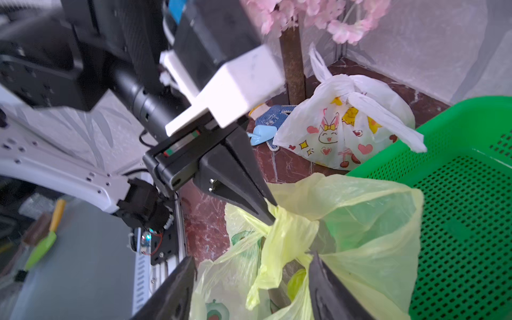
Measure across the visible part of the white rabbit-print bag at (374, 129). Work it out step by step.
Actual size: about 20.8 cm
Opposite edges: (305, 100), (425, 151)
Apparent size = sqrt((425 - 305)^2 + (151 - 100)^2) = 130 px
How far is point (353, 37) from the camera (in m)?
0.318
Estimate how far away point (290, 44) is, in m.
0.446
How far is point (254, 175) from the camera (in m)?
0.150
